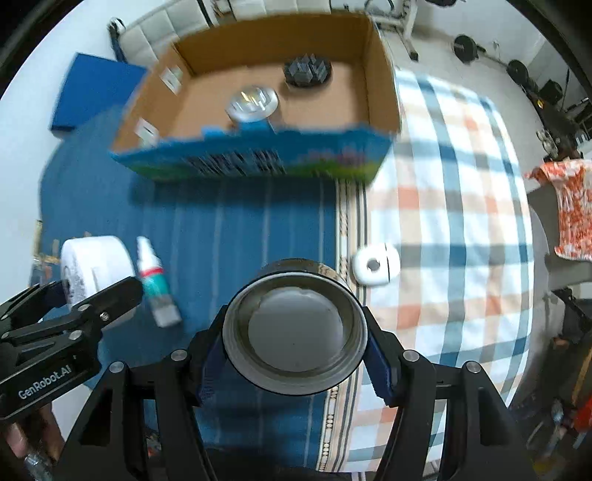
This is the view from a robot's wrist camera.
So how far away from us is point x=145, y=362 in this picture? A rough figure will do. Spell it out.
=> Twenty-eight centimetres
Report the point-to-point distance between point x=310, y=217 and point x=145, y=362. A rough figure will do. Spell it out.
=> Thirty-four centimetres
closer to camera: point x=393, y=409 or point x=122, y=342?
=> Point x=393, y=409
How far is point x=265, y=78 from point x=470, y=340? A rough figure will do. Spell it out.
=> Fifty-two centimetres
Compute the norm of the vector from point x=339, y=202 to point x=393, y=409. A rough figure will do. Spell it out.
=> Twenty-nine centimetres
How much farther off is point x=265, y=78 than point x=470, y=340? A rough figure will do. Spell it out.
=> Eight centimetres
Let me know the depth of point x=339, y=202. A rough figure will do. Spell it out.
=> Twenty-seven centimetres
Please report the distance between the lens and point x=310, y=217. A rough figure will do. Spell it out.
=> Twenty-eight centimetres
